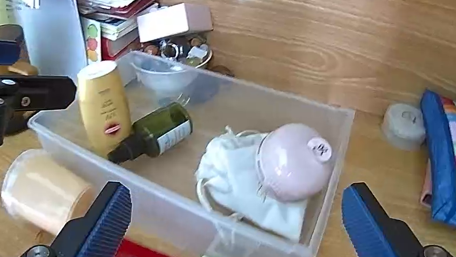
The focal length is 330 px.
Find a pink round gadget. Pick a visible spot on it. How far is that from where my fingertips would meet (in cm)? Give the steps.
Where the fingertips would meet: pixel (237, 193), depth ≈ 12.9 cm
Pink round gadget: pixel (295, 163), depth ≈ 23.9 cm
Forward = object depth - fingertip depth = 23.9 - 12.9 = 11.0 cm
Right of the fingertips ≈ 4.5 cm
Down from the fingertips ≈ 0.8 cm
Distance = √(forward² + right² + down²) = √(11.0² + 4.5² + 0.8²) = 11.9 cm
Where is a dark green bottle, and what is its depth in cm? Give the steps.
Pixel: (158, 134)
Opposite edges: (137, 119), (160, 155)
Span in the image = √((160 - 137)² + (155 - 119)²) = 43 px
Actual span ≈ 4.0 cm
Depth = focal length × actual span / span in the image = 330 × 4.0 / 43 = 30.7 cm
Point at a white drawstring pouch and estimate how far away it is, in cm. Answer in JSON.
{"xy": [245, 192], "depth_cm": 24.7}
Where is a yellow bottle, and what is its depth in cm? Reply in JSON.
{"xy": [103, 107], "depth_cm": 27.2}
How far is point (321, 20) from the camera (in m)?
0.381
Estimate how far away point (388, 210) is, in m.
0.285
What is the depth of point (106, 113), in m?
0.277
